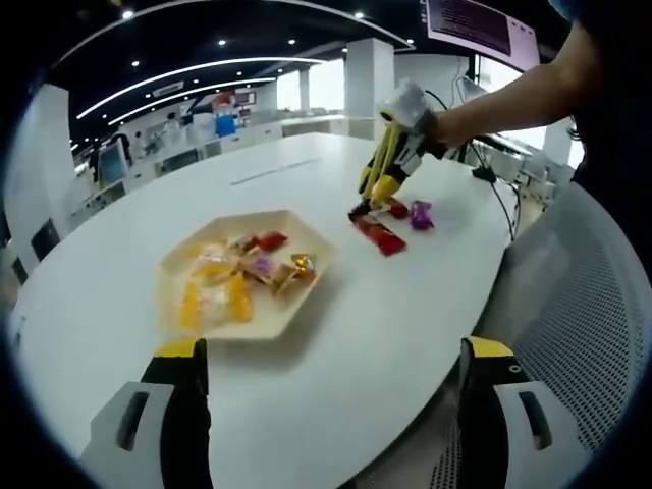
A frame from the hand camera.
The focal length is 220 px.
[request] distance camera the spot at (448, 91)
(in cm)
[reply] 304.0 cm
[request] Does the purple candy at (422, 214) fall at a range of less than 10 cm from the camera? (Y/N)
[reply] N
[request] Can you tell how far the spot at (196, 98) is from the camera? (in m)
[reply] 4.020 m
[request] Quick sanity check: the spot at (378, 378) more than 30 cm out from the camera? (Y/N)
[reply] N
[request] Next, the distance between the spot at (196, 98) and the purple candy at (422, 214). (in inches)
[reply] 271.0 in
